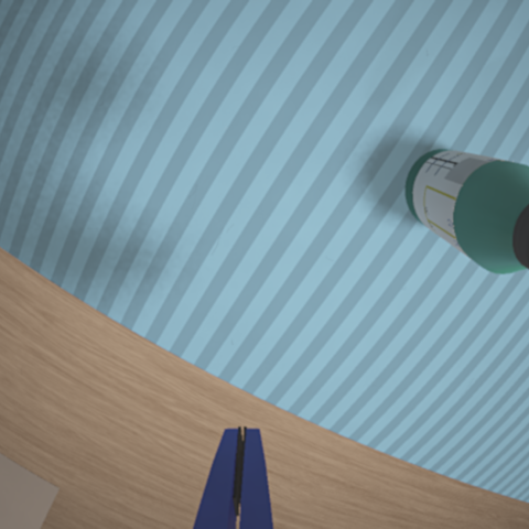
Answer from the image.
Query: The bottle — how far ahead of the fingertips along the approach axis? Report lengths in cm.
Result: 4.9
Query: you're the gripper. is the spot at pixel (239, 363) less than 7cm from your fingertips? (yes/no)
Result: no
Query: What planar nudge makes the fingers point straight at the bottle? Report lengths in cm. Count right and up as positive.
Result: (+9.8, +5.9)
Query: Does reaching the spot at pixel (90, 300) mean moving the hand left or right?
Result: left
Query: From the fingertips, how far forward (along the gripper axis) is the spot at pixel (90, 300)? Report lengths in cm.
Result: 14.2
